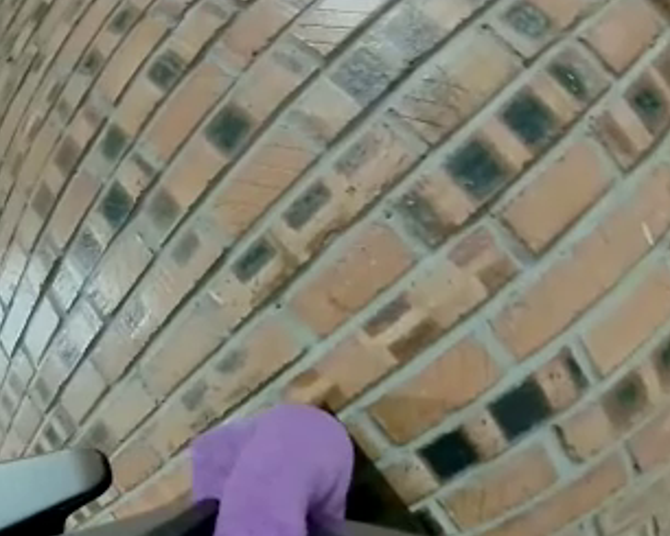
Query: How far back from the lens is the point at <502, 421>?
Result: 26.9 centimeters
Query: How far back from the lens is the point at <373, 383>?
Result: 28.7 centimeters
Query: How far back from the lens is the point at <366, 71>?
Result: 29.1 centimeters
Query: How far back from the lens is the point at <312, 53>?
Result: 29.8 centimeters
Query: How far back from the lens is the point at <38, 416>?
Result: 36.0 centimeters
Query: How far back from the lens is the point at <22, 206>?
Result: 36.2 centimeters
